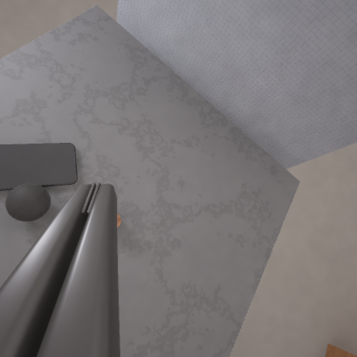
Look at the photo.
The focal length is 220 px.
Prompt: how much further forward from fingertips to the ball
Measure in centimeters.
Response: 12

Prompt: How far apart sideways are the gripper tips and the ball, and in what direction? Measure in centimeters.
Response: left by 17

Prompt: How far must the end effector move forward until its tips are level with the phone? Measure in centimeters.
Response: 20

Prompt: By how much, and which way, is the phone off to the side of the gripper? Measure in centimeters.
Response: left by 22

